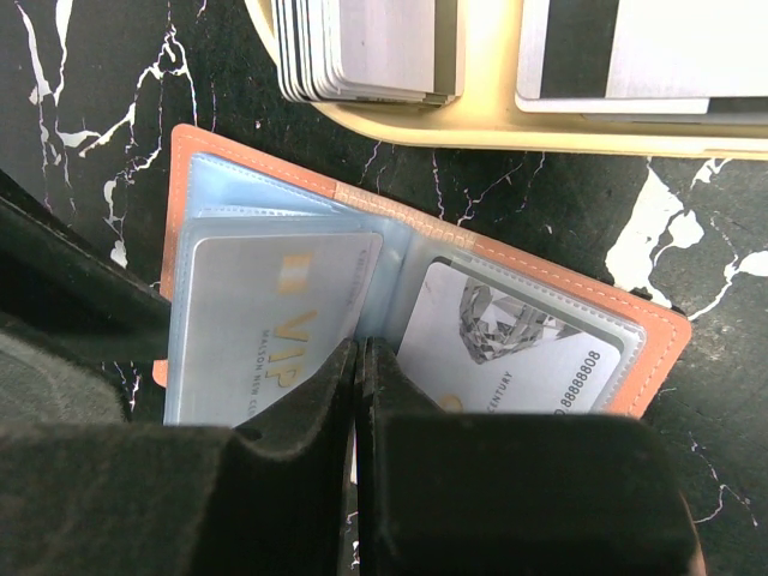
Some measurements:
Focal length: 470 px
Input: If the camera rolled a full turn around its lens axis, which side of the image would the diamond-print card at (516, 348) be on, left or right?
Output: right
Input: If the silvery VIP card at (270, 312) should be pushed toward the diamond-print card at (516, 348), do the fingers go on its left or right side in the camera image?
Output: left
